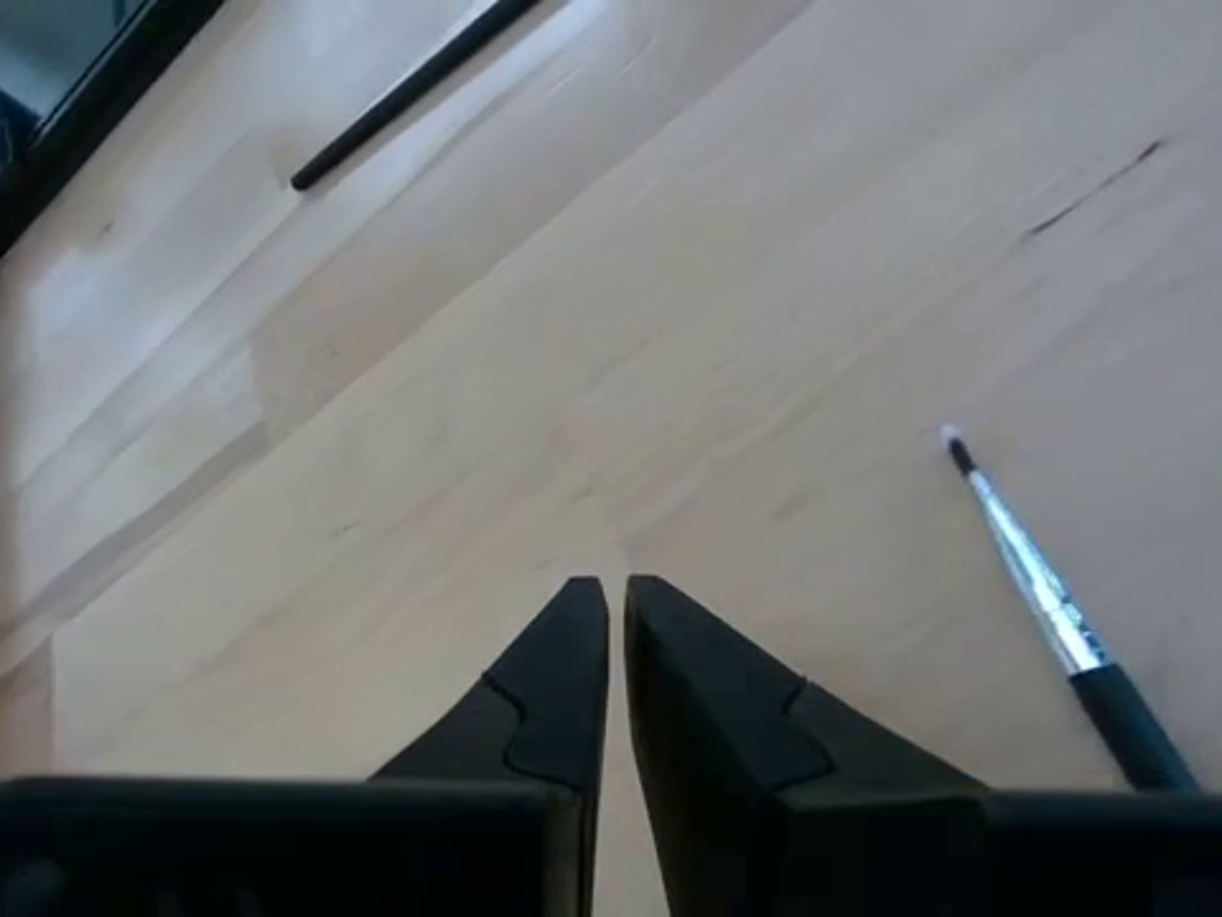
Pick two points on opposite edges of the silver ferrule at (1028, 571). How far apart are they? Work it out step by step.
Real size ≈ 3.0 cm
Edges: (968, 478), (1091, 668)
Size in the image = √((1091 − 968)² + (668 − 478)²) = 226 px
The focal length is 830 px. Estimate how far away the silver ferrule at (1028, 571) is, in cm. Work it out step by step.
Depth = focal length × real size ÷ size in the image = 830 × 3.0 ÷ 226 = 11.0 cm
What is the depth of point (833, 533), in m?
0.133
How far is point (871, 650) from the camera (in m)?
0.124
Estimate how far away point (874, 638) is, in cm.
12.4
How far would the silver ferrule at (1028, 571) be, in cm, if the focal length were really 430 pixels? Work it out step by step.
Depth = focal length × real size ÷ size in the image = 430 × 3.0 ÷ 226 = 5.7 cm
